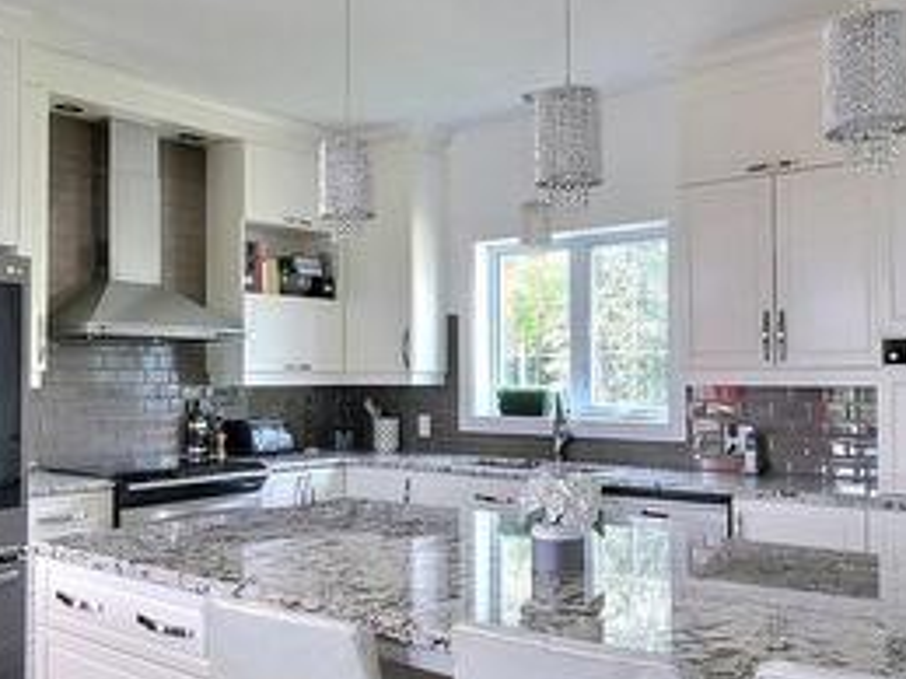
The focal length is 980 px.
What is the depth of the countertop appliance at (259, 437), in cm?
493.8
